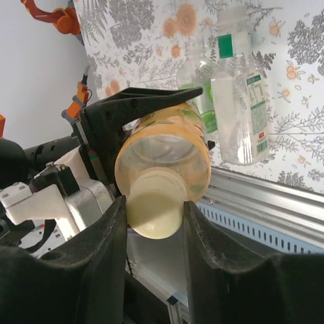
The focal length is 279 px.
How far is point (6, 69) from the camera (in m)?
0.67
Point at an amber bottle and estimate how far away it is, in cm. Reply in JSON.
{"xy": [166, 152], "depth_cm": 17.9}
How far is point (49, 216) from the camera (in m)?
0.16
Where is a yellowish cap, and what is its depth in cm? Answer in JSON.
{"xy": [157, 198], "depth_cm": 13.9}
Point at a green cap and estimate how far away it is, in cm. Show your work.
Pixel: (225, 46)
Opposite edges: (224, 35), (226, 57)
Apparent size = sqrt((226 - 224)^2 + (57 - 35)^2) = 22 px
Actual size: about 2.7 cm
Distance = focal length * actual size / apparent size = 279 * 2.7 / 22 = 34.2 cm
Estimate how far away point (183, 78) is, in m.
0.49
